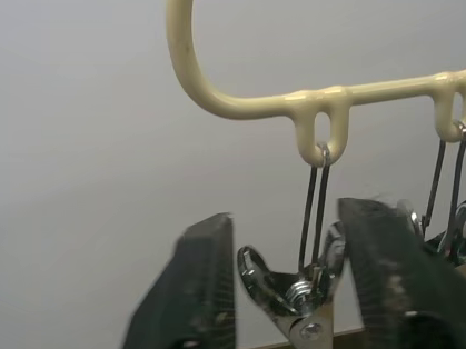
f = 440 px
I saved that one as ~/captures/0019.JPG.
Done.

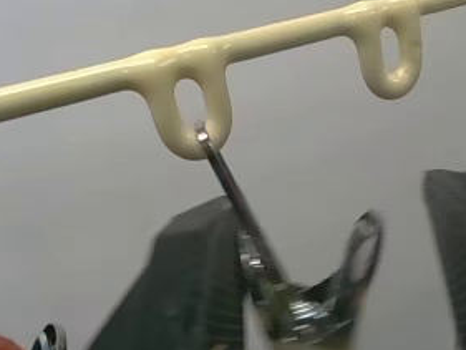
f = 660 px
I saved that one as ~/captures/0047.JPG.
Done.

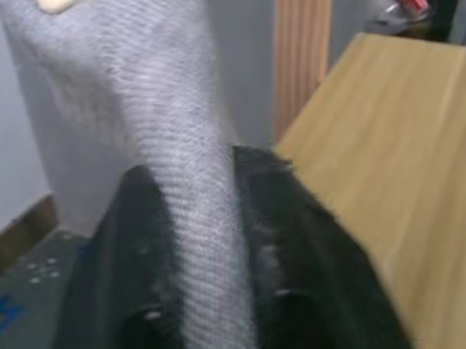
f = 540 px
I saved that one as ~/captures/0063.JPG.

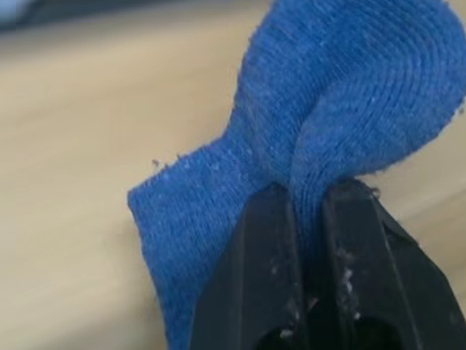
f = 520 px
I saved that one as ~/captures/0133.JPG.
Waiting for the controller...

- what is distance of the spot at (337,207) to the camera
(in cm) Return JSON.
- {"answer_cm": 8.5}
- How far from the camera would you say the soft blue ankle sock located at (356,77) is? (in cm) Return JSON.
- {"answer_cm": 9.3}
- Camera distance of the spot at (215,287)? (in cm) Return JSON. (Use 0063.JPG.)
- {"answer_cm": 7.4}
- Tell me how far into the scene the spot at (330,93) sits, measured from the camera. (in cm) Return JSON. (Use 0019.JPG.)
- {"answer_cm": 11.8}
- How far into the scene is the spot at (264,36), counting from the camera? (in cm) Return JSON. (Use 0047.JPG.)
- {"answer_cm": 12.6}
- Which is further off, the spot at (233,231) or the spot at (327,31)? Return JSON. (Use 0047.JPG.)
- {"answer": "spot at (327,31)"}
